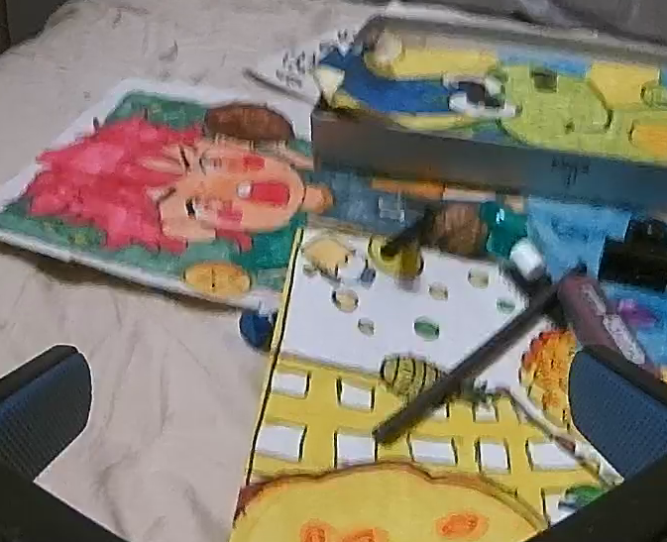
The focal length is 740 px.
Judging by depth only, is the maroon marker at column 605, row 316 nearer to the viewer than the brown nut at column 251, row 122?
yes

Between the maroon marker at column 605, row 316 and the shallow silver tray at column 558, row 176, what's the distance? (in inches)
Just about 5.4 inches.

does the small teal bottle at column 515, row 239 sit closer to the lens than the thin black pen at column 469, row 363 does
no

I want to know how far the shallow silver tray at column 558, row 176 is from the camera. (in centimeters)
Somewhere near 45.0 centimeters.

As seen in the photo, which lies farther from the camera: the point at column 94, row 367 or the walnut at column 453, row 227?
The walnut at column 453, row 227 sits farther back.

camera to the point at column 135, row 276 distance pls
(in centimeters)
Close to 35.5 centimeters.

